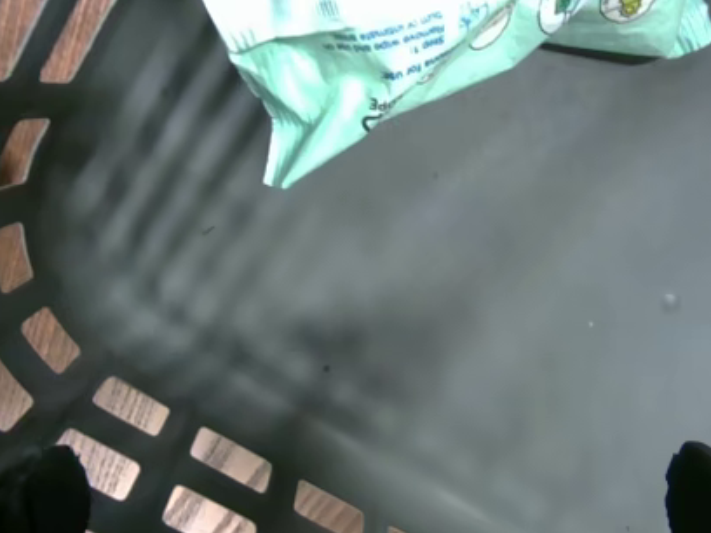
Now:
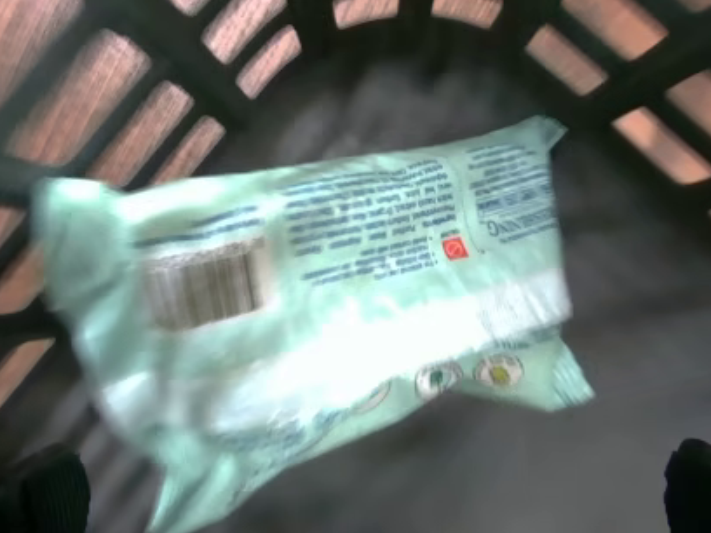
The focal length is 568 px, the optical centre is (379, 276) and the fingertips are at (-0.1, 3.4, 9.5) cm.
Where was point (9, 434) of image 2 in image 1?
[88, 116]
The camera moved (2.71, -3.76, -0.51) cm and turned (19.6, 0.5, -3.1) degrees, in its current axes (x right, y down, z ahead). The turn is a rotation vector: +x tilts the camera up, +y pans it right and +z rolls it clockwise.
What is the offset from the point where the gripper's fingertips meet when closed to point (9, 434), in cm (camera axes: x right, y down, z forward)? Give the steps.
In image 1: (88, 116)
Lens distortion: small
With the camera's turn undone = (88, 116) rotated by (-19.6, -0.5, 3.1) degrees = (97, 299)
Parallax in y = 299 − 434 = -135 px
Pixels from centre = 299 − 276 = 23 px
Depth = (focal length × move down − pixels from centre × move ahead) ÷ parallax = (568 × (-3.76) − 23 × (-0.51)) ÷ (-135) = (-2135.68 − (-11.73)) ÷ (-135) = -2123.95 ÷ (-135) = 15.7 cm
Right of the camera = (x − centre x) × depth ÷ focal length = (9 − 379) × 15.7 ÷ 568 = -10.2 cm
Down from the camera = (y − centre y) × depth ÷ focal length = (434 − 276) × 15.7 ÷ 568 = 4.4 cm
Offset = (right, down, depth) − fingertips = (-10.2, 4.4, 15.7) − (-0.1, 3.4, 9.5) = (-10.1, 1.0, 6.2) cm
Between the fingers? no
